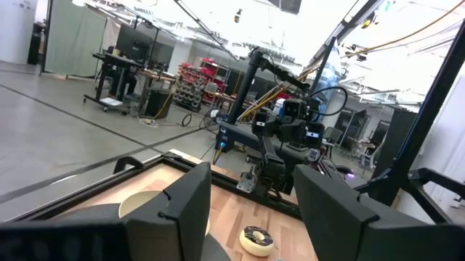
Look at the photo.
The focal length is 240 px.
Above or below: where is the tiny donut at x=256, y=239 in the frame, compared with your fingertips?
below
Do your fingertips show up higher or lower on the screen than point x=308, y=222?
higher
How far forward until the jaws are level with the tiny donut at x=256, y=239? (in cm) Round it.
approx. 26 cm
